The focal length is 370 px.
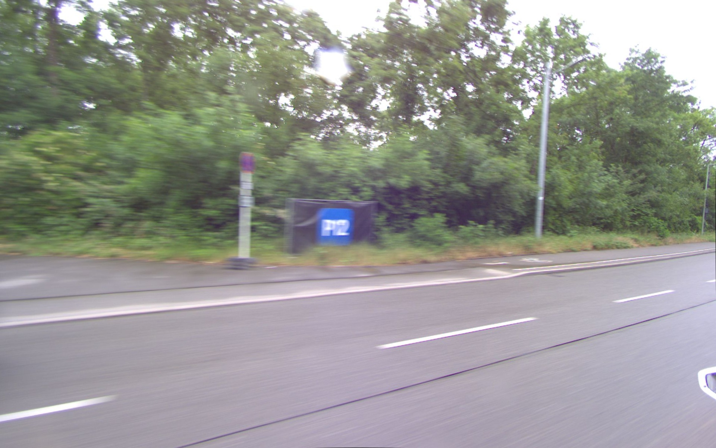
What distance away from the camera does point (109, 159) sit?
1372 centimetres

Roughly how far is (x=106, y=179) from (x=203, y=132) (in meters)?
4.91

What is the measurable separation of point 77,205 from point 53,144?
97.4 inches

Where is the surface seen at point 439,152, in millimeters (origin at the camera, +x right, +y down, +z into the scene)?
(3609, -3237, 16752)

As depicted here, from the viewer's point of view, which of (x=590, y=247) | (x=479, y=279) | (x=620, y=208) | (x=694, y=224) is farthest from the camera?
(x=694, y=224)

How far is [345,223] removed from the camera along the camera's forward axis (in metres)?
13.2

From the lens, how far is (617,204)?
26052 millimetres

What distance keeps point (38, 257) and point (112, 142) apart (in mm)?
11550

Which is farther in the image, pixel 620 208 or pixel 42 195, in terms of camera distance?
pixel 620 208

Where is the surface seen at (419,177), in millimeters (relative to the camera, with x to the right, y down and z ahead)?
(2318, -1886, 14519)

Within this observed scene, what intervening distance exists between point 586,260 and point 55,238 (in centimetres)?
1900

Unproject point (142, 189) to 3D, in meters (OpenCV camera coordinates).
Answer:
(-7.43, -1.22, 12.50)

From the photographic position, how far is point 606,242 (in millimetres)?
21324

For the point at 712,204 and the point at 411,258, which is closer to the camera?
the point at 411,258

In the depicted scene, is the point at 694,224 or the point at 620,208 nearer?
the point at 620,208

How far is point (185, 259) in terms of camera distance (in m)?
11.2

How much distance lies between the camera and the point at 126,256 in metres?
11.4

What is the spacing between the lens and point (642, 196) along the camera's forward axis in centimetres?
2979

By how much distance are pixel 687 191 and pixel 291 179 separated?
145ft

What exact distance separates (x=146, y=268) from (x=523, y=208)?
1872 cm

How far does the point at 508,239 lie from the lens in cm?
1622

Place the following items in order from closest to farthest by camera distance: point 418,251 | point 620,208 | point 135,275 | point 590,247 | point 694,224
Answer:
point 135,275 → point 418,251 → point 590,247 → point 620,208 → point 694,224

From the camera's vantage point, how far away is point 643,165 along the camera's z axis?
28393mm
